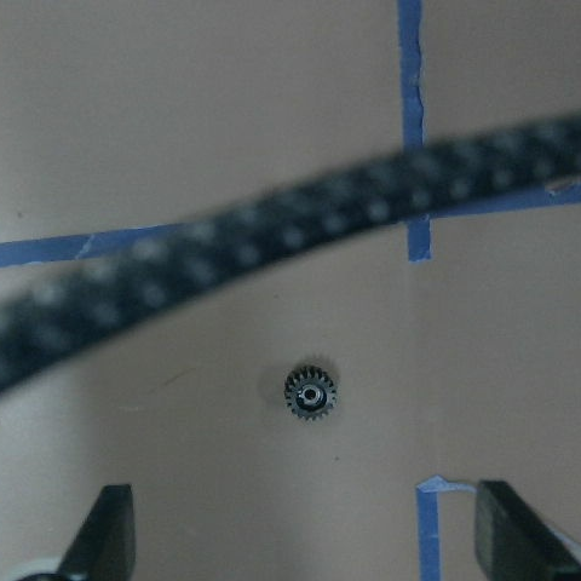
<question>In the real world, how wide is the small black bearing gear, in meters? No need to be exact.</question>
<answer>0.02</answer>
